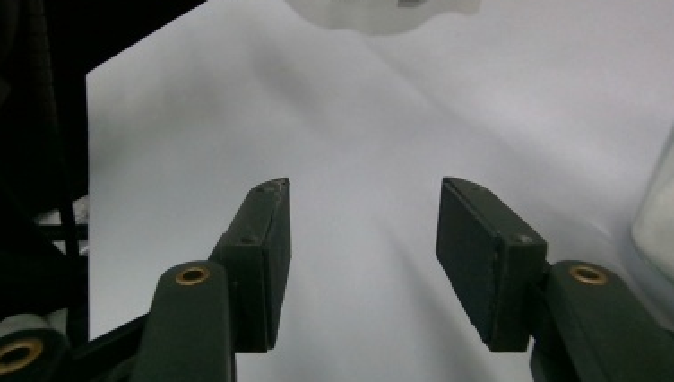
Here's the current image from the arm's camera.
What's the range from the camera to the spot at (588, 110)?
Close to 16.8 cm.
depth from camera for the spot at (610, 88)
It's about 17.0 cm away.
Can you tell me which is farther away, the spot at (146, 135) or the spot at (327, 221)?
The spot at (146, 135).
